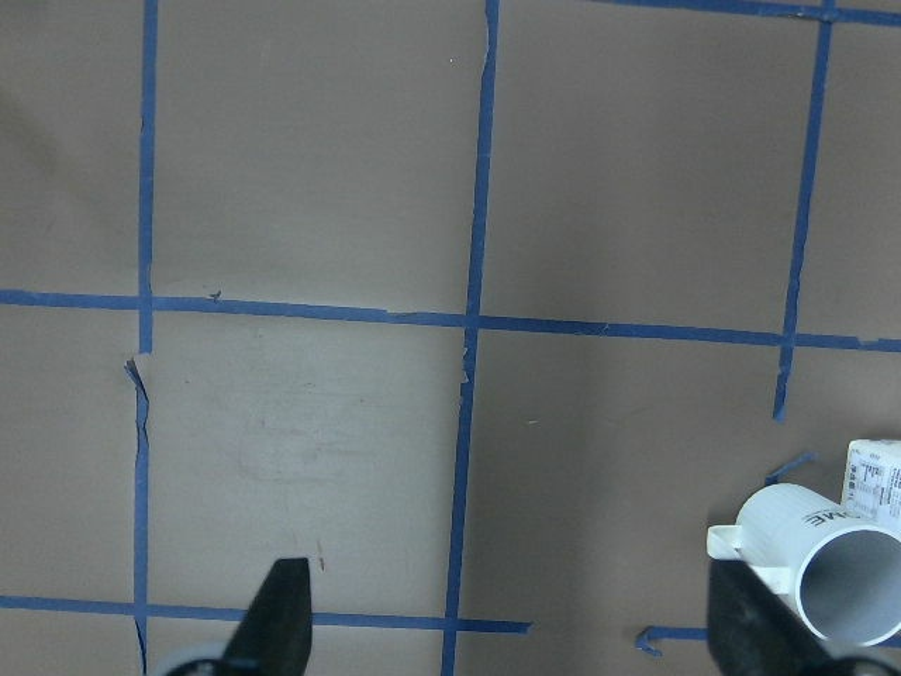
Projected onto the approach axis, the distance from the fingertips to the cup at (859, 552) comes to 11 inches.
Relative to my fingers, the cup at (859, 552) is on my right.
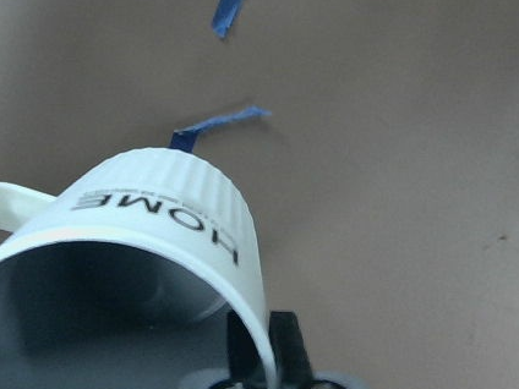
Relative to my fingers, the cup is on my left.
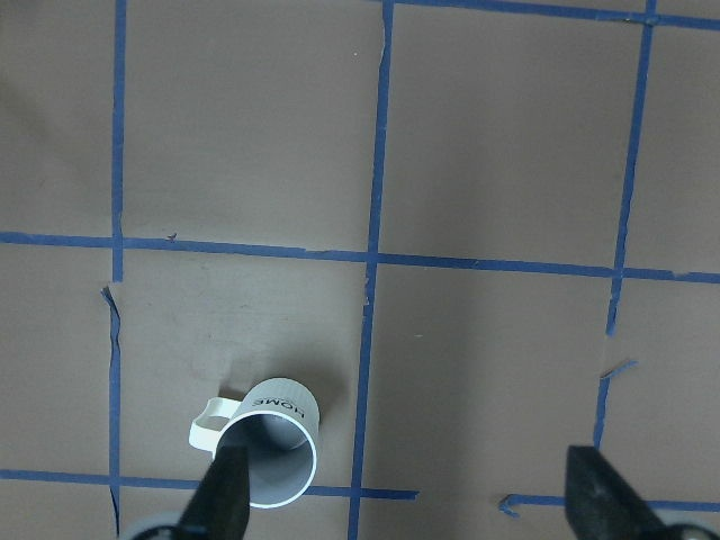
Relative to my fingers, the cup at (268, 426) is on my left.
